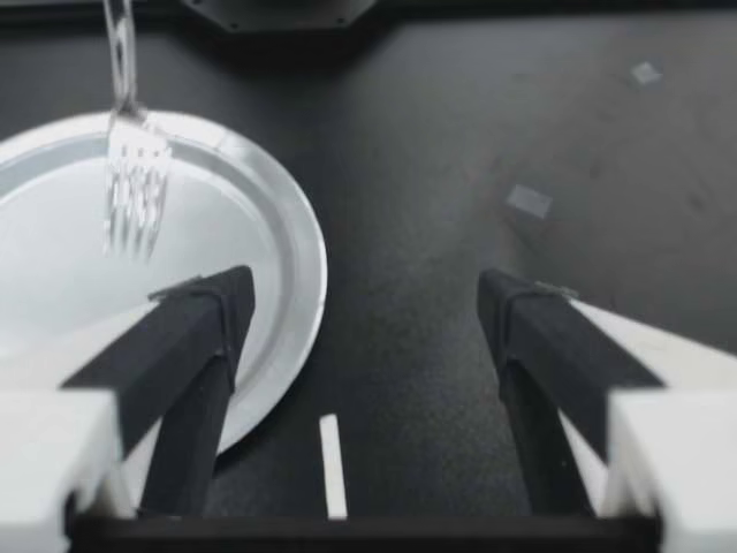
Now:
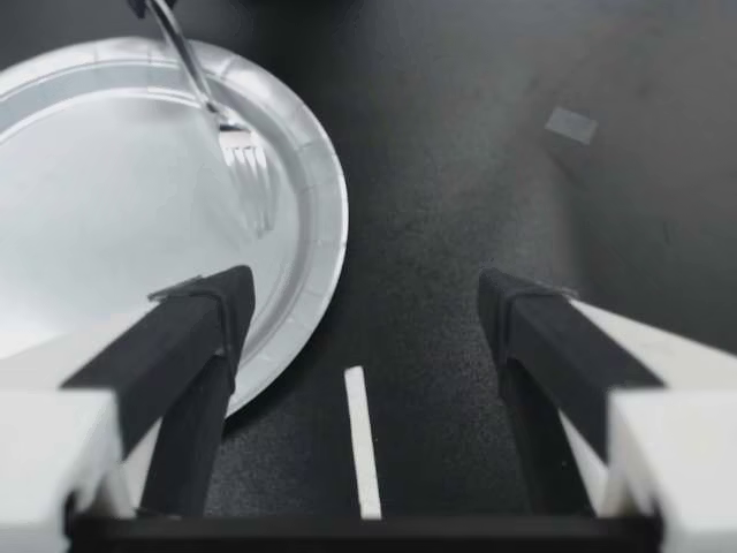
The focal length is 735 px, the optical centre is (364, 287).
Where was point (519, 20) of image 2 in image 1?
[484, 106]
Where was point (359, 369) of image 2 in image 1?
[334, 417]
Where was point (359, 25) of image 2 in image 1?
[340, 106]
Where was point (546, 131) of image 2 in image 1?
[506, 206]
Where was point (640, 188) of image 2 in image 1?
[590, 258]
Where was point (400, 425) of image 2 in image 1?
[370, 469]
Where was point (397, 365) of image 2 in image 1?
[368, 414]
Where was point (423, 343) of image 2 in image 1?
[392, 395]
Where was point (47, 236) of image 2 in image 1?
[47, 289]
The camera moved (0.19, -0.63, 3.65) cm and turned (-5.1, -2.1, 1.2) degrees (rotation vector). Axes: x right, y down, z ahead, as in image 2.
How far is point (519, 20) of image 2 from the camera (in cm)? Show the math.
Match in image 1: (484, 106)
Lens distortion: small
Without the rotation = (484, 106) rotated by (5.1, 2.1, -1.2) degrees = (511, 30)
Shift in y = 30 − 20 = 10 px
Pixels from centre = 30 − 287 = -257 px
Depth = (focal length × move down − pixels from centre × move ahead) / shift = (735 × (-0.63) − (-257) × 3.65) / 10 = (-463.05 − (-938.05)) / 10 = 475 / 10 = 47.5 cm
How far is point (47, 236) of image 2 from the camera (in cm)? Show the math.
Match in image 1: (47, 289)
Lens distortion: small
Without the rotation = (47, 289) rotated by (5.1, 2.1, -1.2) degrees = (77, 230)
Shift in x = 77 − 47 = 30 px
Pixels from centre = 77 − 364 = -287 px
Depth = (focal length × move right − pixels from centre × move ahead) / shift = (735 × 0.19 − (-287) × 3.65) / 30 = (139.65 − (-1047.55)) / 30 = 1187.2 / 30 = 39.6 cm
